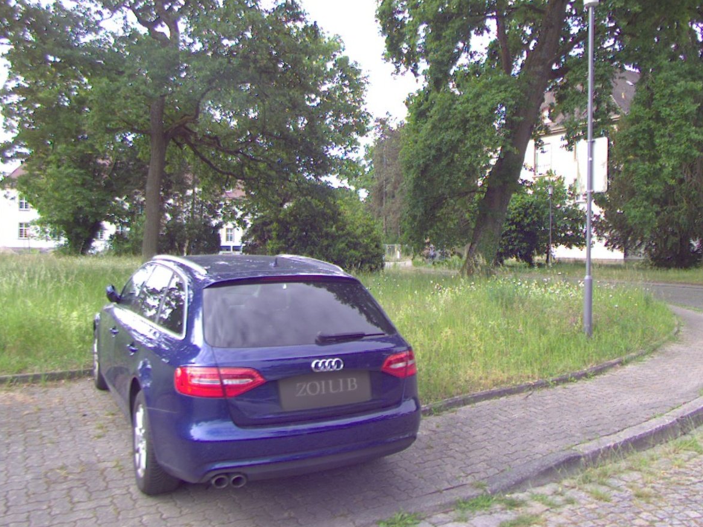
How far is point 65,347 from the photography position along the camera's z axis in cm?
729

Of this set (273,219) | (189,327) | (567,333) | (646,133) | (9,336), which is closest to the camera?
(189,327)

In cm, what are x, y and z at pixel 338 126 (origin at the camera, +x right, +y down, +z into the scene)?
(-93, -954, 4258)

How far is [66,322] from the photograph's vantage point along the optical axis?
297 inches

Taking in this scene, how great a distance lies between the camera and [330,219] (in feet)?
88.7

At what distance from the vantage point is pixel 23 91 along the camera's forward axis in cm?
1712

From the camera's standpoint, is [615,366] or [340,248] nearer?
[615,366]

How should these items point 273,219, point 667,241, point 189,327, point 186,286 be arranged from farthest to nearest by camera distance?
point 667,241
point 273,219
point 186,286
point 189,327

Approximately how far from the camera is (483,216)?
897 inches

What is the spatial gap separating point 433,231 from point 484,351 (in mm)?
19604

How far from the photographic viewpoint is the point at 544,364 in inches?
278

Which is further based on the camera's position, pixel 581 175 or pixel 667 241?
pixel 667 241

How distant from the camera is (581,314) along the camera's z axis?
870cm

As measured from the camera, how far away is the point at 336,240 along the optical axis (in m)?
27.0

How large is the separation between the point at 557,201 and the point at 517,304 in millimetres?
33721

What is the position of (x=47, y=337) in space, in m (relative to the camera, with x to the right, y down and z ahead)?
(-3.73, 0.87, 7.25)

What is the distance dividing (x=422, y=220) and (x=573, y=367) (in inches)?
701

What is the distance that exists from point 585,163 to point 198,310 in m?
6.91

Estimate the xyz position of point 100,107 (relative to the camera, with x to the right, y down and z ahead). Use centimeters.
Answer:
(-648, -389, 1510)

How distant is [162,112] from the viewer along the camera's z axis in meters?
23.0

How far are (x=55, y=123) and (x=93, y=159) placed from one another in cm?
2794

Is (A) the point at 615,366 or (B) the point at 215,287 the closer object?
(B) the point at 215,287

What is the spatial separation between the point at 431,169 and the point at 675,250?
81.9 feet
